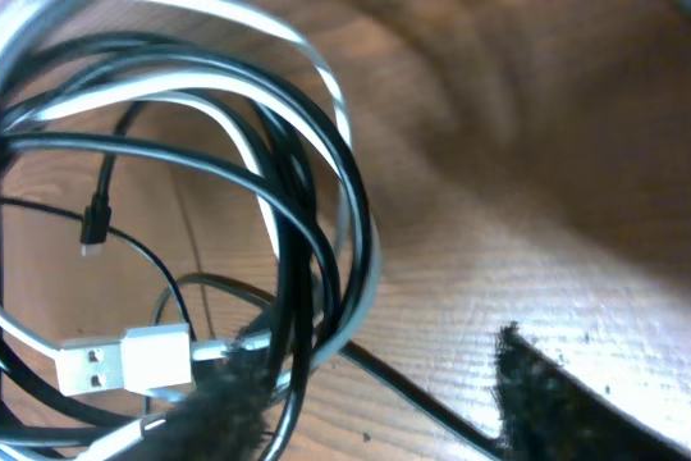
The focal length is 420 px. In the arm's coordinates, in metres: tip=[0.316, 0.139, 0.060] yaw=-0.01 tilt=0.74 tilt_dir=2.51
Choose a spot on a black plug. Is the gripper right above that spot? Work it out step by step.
Black plug: at (88, 238)
Going straight down, the gripper lands at: (485, 319)
Error right in the image ≈ -0.142 m
Error up in the image ≈ 0.028 m
Image right, in the arm's axes = (cos(yaw), sin(yaw)) = (cos(-0.01), sin(-0.01)) = (1.000, -0.010)
Image up, in the arm's axes = (-sin(yaw), cos(yaw)) = (0.010, 1.000)
Move = error right × image right + error up × image up = -0.142 × (1.000, -0.010) + 0.028 × (0.010, 1.000) = (-0.142, 0.029) m
Goal = tip + move = (0.316, 0.139) + (-0.142, 0.029) = (0.174, 0.168) m
Length of the move = √((-0.142)² + 0.029²) = 0.145 m
Lined up (within 0.02 m)? 0.145 ≥ 0.02, so no
